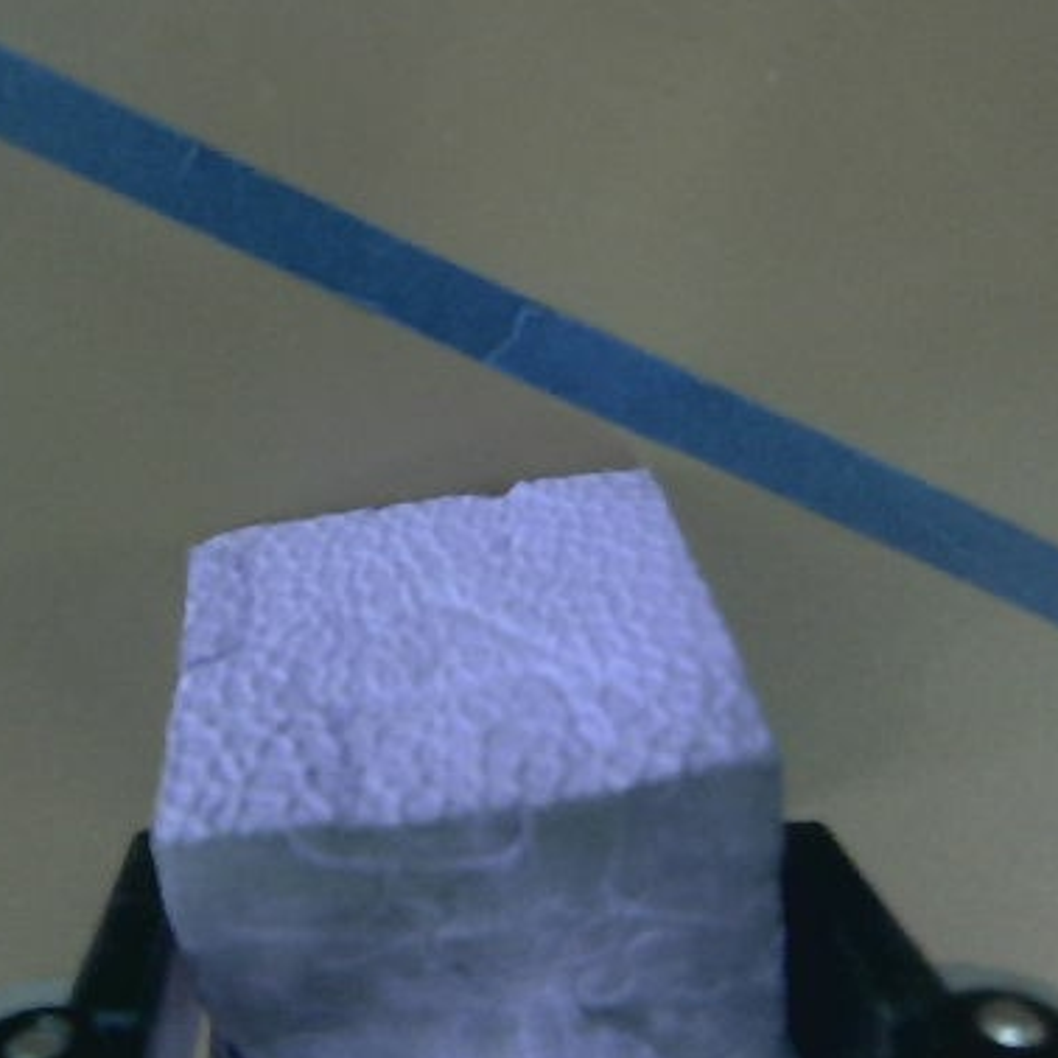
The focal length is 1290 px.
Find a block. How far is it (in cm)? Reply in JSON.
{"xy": [463, 768], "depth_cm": 11.9}
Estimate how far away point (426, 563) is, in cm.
14.9
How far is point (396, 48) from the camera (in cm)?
14.6
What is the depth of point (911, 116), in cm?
15.0
